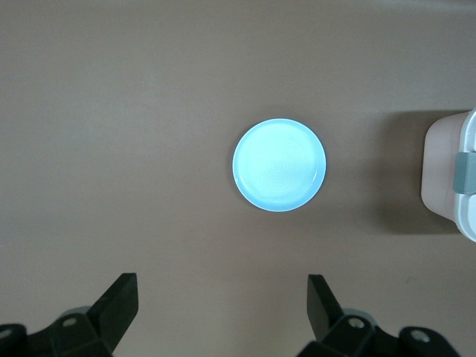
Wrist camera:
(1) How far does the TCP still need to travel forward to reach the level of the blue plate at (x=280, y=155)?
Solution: 16.8 in
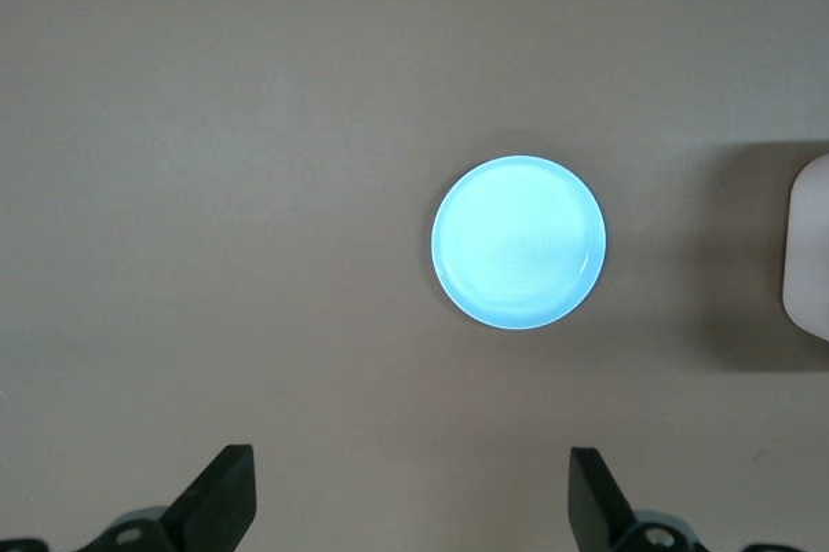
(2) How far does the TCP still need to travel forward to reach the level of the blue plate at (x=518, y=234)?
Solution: 16.7 in
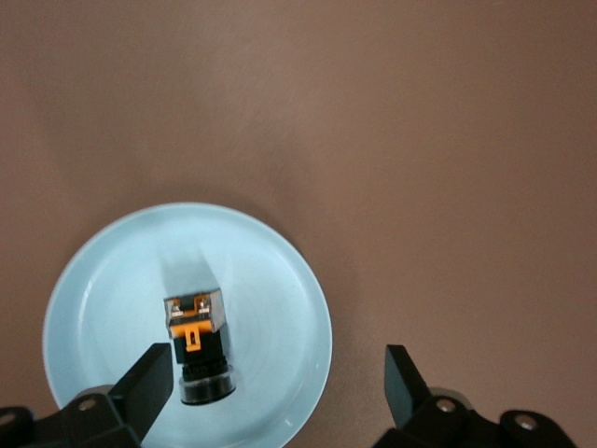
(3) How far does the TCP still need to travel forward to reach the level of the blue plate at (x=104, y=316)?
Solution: 3.1 in
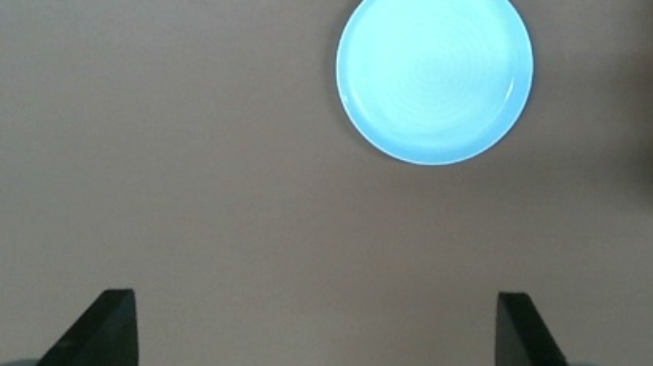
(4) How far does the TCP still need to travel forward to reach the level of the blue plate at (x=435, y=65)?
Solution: 17.0 in
